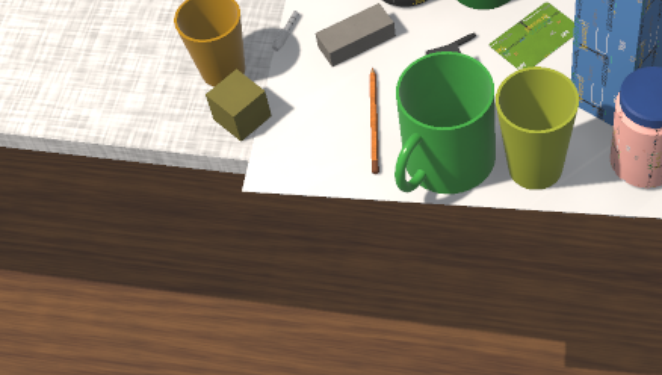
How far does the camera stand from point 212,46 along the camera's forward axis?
4.115 feet

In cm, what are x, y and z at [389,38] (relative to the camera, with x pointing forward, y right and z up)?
(133.1, 6.1, 15.7)

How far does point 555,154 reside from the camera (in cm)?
115.5

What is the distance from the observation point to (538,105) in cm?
118.8

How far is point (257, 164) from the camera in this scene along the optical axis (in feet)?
4.149

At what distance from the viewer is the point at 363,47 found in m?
1.321

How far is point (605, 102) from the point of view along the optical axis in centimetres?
121.6

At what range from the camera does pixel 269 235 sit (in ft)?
6.523

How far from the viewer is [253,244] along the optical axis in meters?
1.983

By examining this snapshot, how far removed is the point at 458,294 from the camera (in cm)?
189.1
